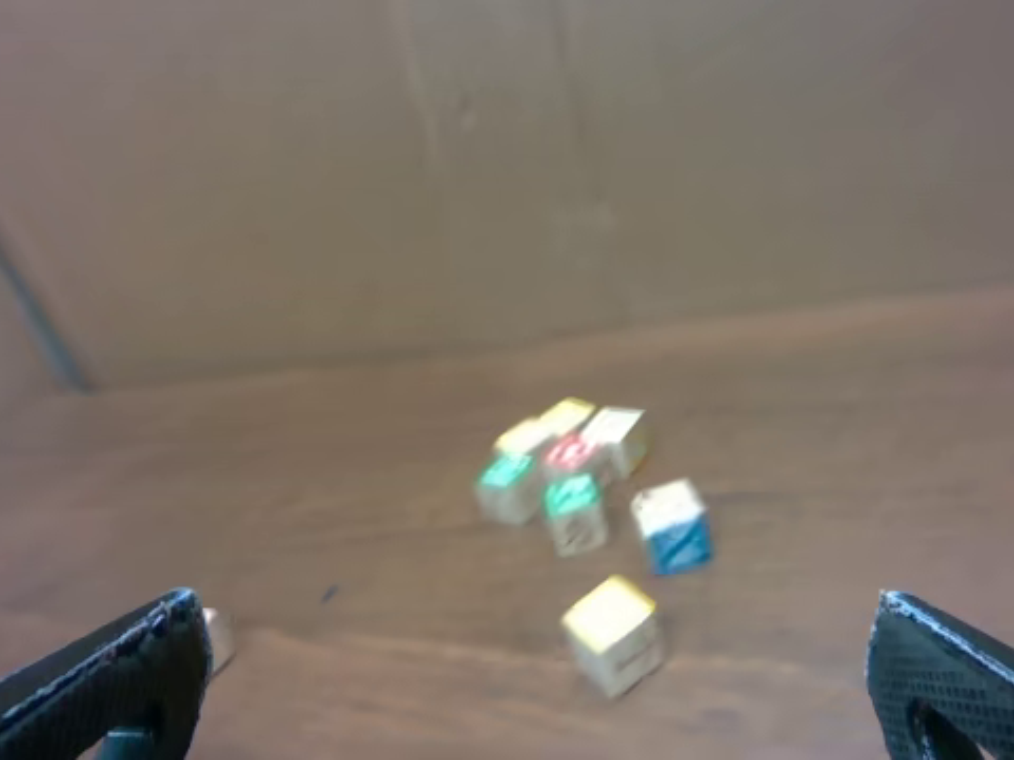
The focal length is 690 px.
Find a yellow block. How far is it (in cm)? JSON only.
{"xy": [609, 613], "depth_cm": 29.5}
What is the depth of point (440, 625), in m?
0.362
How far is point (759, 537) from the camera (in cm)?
35.7
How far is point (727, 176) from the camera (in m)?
0.554
